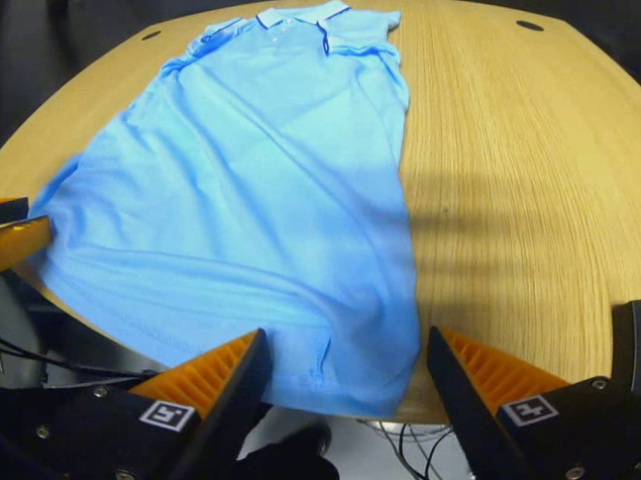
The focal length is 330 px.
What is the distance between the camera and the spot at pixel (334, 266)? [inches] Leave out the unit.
6.7
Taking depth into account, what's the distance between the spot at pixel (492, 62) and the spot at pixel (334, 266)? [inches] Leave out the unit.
12.8
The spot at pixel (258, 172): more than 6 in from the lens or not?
yes
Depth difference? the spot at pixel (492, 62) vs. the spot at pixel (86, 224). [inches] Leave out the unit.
2.6
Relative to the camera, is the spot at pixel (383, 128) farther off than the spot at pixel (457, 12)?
no
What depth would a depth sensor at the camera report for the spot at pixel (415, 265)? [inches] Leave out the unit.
6.7
